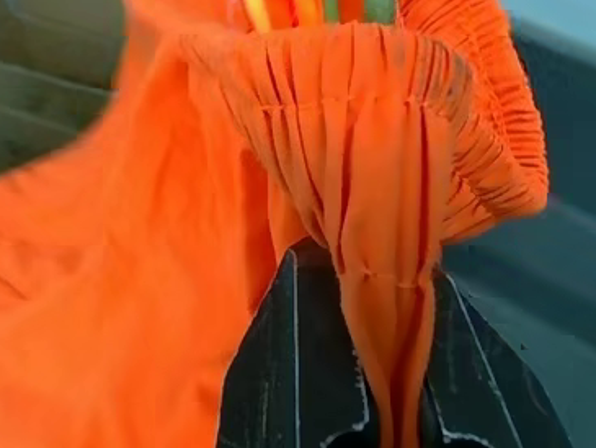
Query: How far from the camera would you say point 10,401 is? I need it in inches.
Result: Depth: 11.5 in.
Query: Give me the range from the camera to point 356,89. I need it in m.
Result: It's roughly 0.070 m from the lens.
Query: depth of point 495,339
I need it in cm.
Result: I'd estimate 7.0 cm.
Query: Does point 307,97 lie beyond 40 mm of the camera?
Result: yep
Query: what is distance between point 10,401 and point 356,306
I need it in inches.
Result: 10.7 in or so.
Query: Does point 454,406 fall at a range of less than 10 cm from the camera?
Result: yep
